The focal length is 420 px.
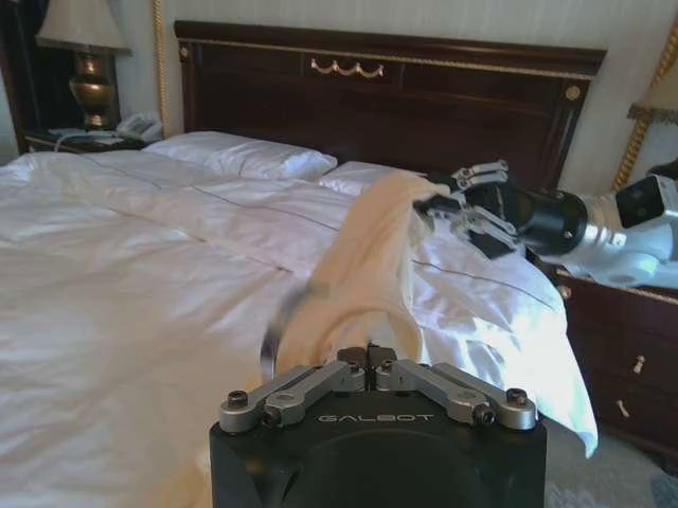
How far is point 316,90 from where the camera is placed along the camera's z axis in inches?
75.96

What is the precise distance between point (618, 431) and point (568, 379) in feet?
2.714

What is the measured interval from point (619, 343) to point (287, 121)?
5.414 feet

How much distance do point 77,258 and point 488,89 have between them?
1497mm

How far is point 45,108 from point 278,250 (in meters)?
3.238

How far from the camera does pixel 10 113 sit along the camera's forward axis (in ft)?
10.101

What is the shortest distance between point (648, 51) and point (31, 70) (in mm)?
3753

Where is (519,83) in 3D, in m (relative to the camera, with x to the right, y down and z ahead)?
(0.668, -0.659, 1.553)

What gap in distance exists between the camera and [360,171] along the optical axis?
1.669 m

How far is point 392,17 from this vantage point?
5.683ft

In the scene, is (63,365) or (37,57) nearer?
(63,365)

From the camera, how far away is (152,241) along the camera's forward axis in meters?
1.023

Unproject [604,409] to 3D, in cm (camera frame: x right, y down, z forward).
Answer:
(84.5, 48.4, 132.9)

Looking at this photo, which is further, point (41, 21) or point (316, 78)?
point (41, 21)

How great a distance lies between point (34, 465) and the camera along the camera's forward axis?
18.48 inches

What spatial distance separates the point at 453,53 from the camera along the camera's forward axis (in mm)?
1615

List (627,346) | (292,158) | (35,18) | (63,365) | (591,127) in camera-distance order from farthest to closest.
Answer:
(35,18)
(292,158)
(591,127)
(627,346)
(63,365)

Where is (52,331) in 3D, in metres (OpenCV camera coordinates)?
(-0.481, 0.122, 0.689)

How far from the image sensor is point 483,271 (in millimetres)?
949

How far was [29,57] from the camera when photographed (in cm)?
299.8

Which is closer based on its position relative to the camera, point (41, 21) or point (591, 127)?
point (591, 127)

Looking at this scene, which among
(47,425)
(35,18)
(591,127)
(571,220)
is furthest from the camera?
(35,18)

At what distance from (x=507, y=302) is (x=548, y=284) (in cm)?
21.4
